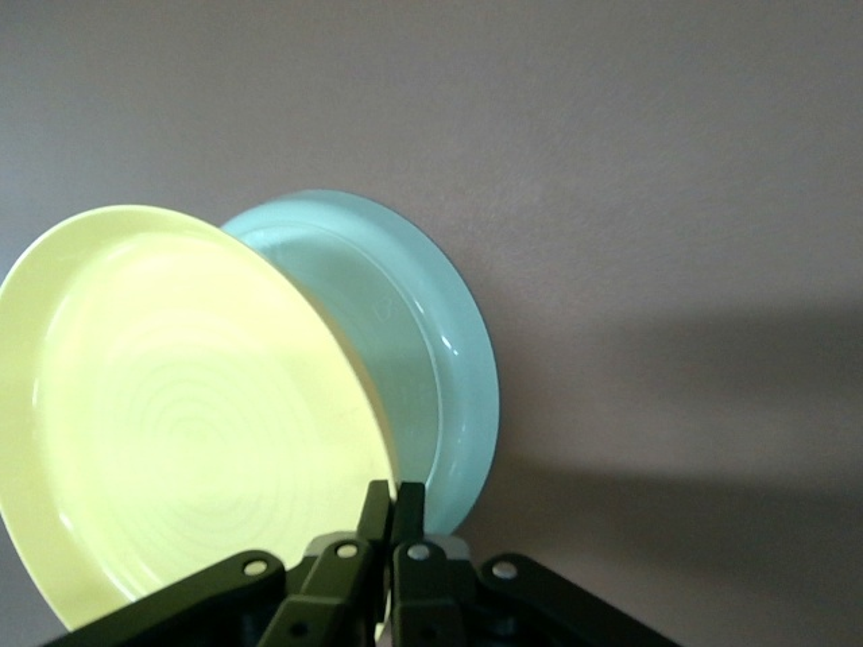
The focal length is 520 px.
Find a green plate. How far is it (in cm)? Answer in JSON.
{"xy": [432, 351], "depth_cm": 20.6}
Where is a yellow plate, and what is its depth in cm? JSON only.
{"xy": [174, 406], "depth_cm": 19.8}
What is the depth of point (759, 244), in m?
0.170
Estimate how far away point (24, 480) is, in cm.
21.3
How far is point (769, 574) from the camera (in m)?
0.177
